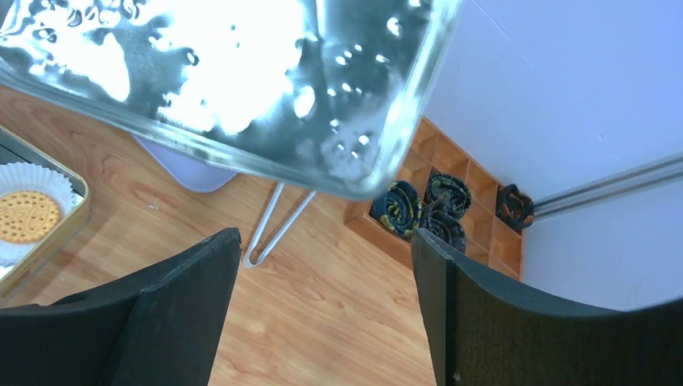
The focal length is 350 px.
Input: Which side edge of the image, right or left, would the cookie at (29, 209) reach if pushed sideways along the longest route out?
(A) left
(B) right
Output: B
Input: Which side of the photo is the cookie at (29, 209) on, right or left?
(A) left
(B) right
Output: A
